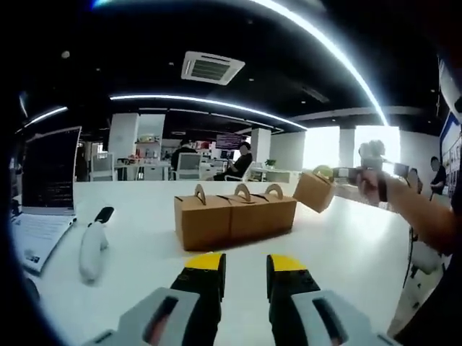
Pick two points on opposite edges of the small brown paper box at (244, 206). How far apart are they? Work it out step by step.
Physical size ≈ 12.9 cm
Edges: (239, 184), (253, 238)
Size in the image = √((253 - 239)² + (238 - 184)²) = 56 px
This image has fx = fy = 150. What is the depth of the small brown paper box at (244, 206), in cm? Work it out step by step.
Depth = focal length · physical size / size in the image = 150 · 12.9 / 56 = 34.6 cm
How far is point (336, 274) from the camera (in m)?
0.195
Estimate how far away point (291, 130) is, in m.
5.275
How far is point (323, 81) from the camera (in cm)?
219.9
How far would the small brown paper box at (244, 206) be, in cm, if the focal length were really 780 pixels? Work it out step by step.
Depth = focal length · physical size / size in the image = 780 · 12.9 / 56 = 179.7 cm
